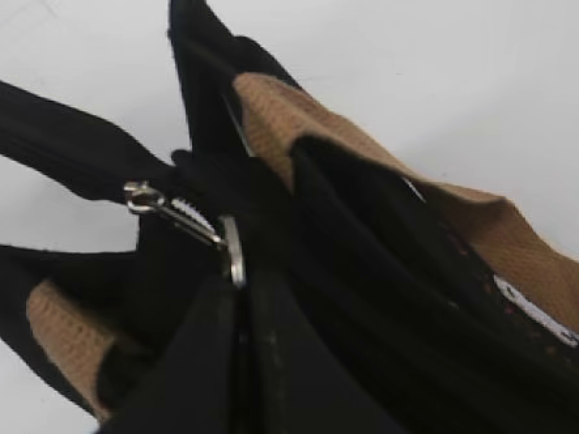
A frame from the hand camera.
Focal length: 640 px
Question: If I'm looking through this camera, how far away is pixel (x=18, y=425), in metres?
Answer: 0.34

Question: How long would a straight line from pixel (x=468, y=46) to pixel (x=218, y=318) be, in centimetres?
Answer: 30

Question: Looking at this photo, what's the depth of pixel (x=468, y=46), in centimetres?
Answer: 36

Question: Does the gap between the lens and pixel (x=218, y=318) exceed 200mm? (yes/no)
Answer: No.

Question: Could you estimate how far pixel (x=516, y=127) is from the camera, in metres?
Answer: 0.33

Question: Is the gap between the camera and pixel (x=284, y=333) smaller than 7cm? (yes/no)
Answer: No.

